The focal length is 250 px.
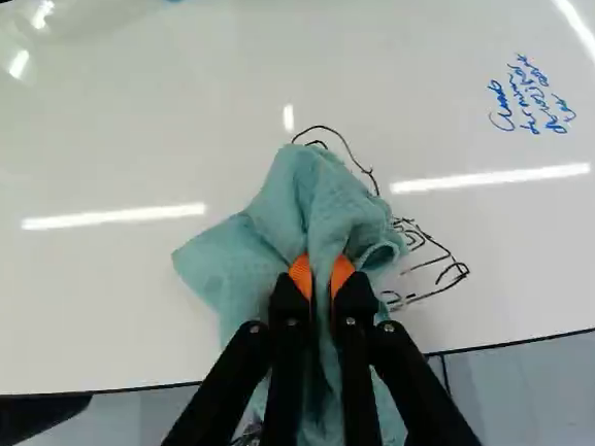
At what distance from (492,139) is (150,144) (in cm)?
35.9

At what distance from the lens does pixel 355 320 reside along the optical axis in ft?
0.406

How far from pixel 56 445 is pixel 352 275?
133.3cm

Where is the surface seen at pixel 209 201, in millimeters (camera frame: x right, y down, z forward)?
(-84, -21, 248)

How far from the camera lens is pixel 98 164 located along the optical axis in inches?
11.02

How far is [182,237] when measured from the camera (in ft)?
0.781

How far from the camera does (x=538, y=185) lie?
0.208 m

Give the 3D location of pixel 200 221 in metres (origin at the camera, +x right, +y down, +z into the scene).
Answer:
(-0.091, -0.001, 0.241)

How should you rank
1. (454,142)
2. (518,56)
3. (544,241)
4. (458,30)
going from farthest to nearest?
(458,30), (518,56), (454,142), (544,241)

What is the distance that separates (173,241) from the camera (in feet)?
0.780

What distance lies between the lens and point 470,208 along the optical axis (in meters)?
0.210

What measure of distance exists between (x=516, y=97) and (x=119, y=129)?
0.441m

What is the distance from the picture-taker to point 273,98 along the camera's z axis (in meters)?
0.282

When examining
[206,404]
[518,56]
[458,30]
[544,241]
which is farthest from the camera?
[458,30]

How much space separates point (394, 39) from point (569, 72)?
204mm

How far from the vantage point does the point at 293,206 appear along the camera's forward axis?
0.530ft

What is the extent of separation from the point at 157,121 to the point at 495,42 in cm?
41.0

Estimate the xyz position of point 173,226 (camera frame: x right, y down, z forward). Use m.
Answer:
(-0.116, 0.003, 0.243)

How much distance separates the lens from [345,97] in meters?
0.270

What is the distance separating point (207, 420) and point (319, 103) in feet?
0.915

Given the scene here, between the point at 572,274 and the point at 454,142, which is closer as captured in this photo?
the point at 572,274

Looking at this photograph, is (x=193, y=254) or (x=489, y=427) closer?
(x=193, y=254)

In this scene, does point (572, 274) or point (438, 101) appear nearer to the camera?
point (572, 274)
